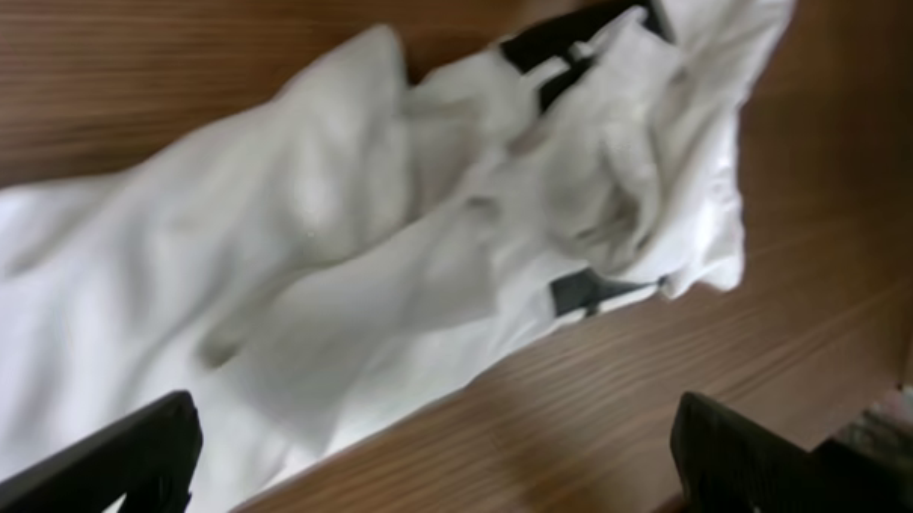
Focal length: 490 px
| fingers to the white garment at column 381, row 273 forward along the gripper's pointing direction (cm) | 12 |
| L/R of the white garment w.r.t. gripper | left |
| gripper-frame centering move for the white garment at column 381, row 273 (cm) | 3 left, 3 down |
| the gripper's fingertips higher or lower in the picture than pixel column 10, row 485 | higher |
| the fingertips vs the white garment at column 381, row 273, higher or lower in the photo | lower |
